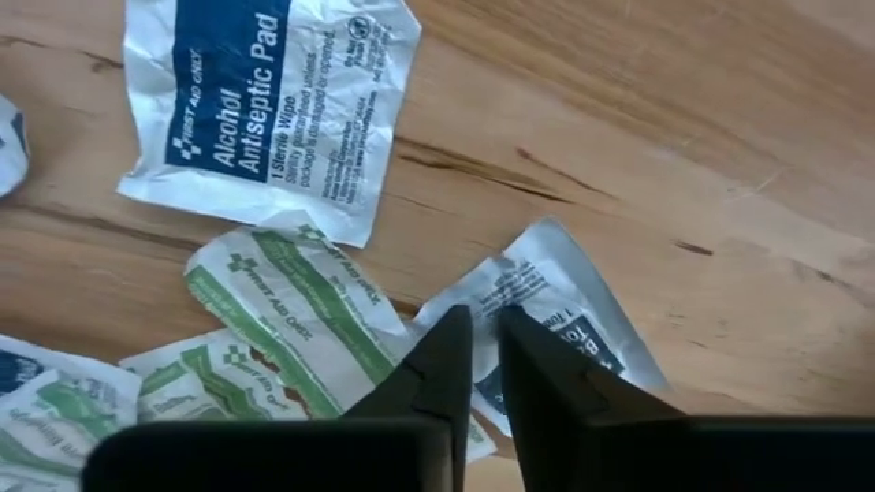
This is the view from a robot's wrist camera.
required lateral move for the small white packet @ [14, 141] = Left
